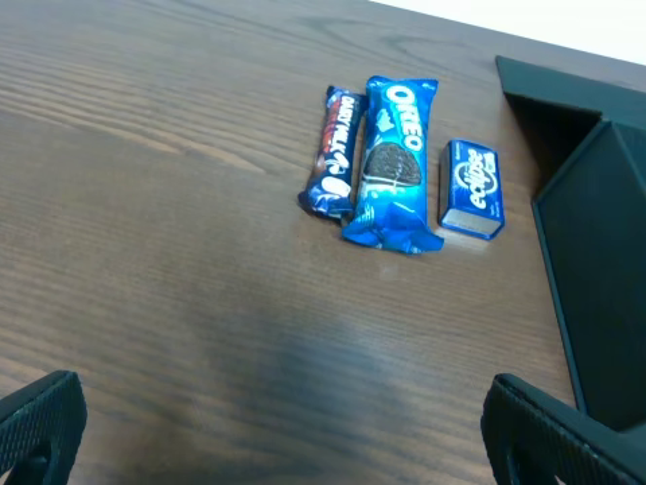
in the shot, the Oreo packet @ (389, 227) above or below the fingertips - above
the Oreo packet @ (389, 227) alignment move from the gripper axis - 7 cm to the right and 3 cm down
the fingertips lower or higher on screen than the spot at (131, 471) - higher
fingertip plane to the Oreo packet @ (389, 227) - 17 cm
